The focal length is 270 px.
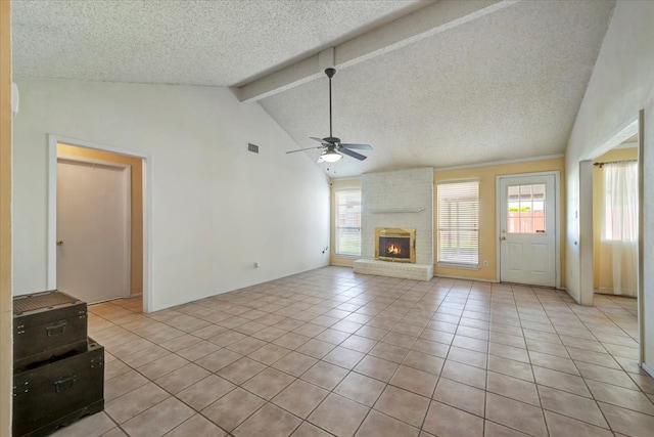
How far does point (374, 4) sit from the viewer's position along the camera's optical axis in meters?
2.76

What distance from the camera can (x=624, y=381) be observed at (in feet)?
7.15

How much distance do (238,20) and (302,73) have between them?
4.80 feet

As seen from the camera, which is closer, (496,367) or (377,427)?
(377,427)

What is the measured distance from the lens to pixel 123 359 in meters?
2.55

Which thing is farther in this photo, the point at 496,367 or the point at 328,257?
the point at 328,257

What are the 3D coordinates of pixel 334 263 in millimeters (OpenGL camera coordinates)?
(222, -1300, -7777)

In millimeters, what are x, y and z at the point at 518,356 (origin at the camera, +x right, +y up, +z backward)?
(1838, -1323, -2580)

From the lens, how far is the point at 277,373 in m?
2.33

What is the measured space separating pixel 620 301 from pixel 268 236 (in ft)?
20.1

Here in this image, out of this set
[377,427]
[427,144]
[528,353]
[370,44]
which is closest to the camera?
[377,427]

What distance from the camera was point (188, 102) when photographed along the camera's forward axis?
4.22 meters

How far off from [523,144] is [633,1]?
276 cm

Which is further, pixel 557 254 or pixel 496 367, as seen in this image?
pixel 557 254

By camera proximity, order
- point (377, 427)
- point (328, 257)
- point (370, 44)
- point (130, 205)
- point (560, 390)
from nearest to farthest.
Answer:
point (377, 427) < point (560, 390) < point (370, 44) < point (130, 205) < point (328, 257)

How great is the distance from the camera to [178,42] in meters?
2.83

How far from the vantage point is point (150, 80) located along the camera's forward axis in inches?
143

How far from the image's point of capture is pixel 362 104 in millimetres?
4805

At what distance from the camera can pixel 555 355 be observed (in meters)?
2.60

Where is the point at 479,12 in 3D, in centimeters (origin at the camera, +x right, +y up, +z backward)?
(154, 208, -272)

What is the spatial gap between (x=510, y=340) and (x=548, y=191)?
3.70m

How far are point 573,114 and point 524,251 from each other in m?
2.56

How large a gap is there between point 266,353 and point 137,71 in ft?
11.7
